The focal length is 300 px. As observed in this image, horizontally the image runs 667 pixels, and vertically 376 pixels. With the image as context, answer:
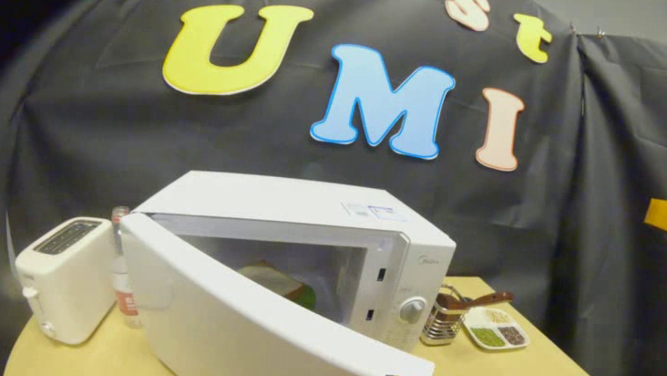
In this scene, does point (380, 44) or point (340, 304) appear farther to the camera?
point (380, 44)

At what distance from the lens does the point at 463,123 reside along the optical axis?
80.9 centimetres

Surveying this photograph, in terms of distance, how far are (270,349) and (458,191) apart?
802 millimetres

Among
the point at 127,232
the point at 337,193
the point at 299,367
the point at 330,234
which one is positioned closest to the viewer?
the point at 299,367

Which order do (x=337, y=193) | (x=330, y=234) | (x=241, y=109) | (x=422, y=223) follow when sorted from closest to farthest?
(x=330, y=234), (x=422, y=223), (x=337, y=193), (x=241, y=109)

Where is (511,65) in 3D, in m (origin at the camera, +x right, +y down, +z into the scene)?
(0.583, -0.540, 0.813)

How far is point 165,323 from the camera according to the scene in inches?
9.54

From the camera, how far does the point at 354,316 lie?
428 millimetres

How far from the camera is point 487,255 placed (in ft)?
2.79

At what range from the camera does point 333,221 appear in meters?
0.38

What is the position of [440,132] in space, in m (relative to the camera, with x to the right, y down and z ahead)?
(0.301, -0.194, 0.801)

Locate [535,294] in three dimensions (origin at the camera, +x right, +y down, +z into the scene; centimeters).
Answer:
(76.9, 42.6, 84.6)

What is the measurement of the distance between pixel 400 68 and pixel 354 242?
61.2 cm

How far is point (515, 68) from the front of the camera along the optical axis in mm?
819

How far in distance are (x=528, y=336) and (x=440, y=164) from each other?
0.60m

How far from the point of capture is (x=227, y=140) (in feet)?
2.21

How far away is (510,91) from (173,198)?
1019mm

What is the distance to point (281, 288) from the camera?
0.52m

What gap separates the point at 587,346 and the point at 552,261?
42.2 centimetres

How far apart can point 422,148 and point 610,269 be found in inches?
33.31

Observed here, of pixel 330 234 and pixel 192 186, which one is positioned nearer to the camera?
pixel 330 234

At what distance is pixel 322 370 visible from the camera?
0.451 ft

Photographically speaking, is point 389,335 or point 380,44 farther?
point 380,44
